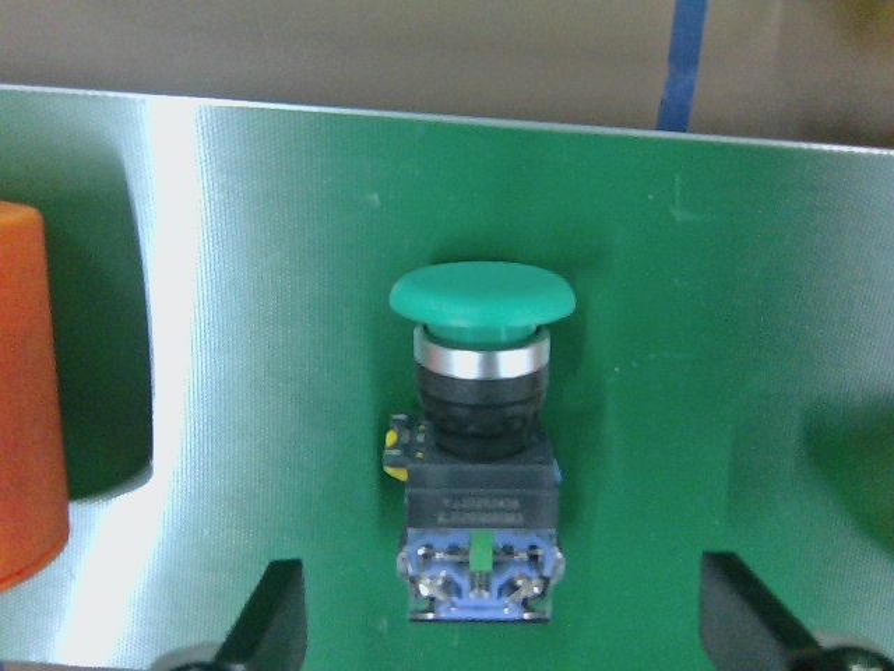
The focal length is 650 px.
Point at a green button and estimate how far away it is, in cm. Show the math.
Location: (472, 304)
Edge pixels: (391, 305), (574, 305)
Span in pixels = 574 - 391 = 183 px
Physical span: about 3.9 cm
Distance = focal length * physical span / span in pixels = 650 * 3.9 / 183 = 13.9 cm
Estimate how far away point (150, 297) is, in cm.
15.5
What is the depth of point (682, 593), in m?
0.170
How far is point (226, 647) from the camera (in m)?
0.111
